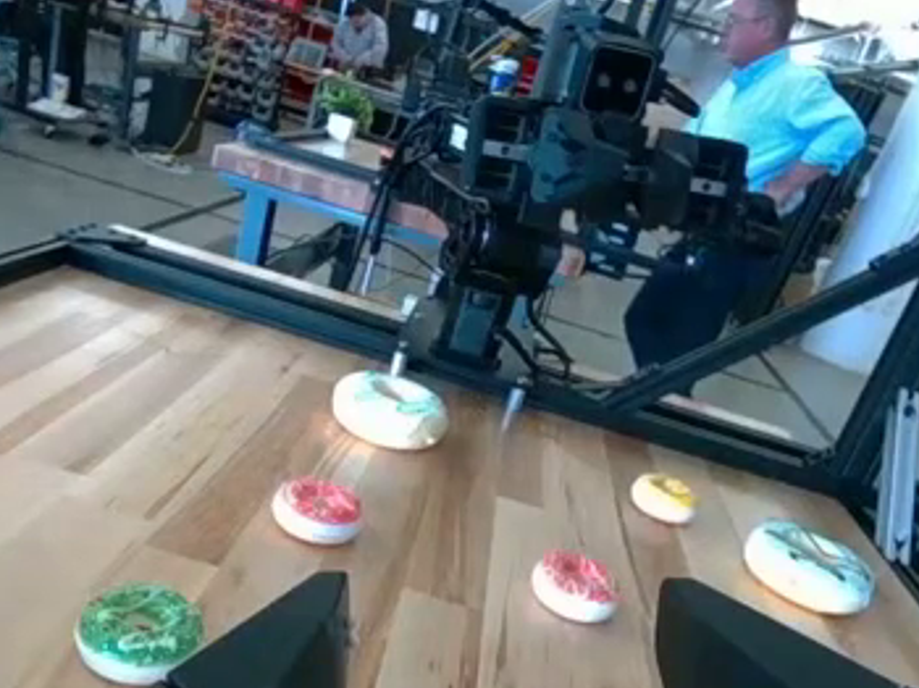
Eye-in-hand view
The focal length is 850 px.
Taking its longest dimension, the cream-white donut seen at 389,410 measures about 84mm.
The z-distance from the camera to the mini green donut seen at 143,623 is 334mm.
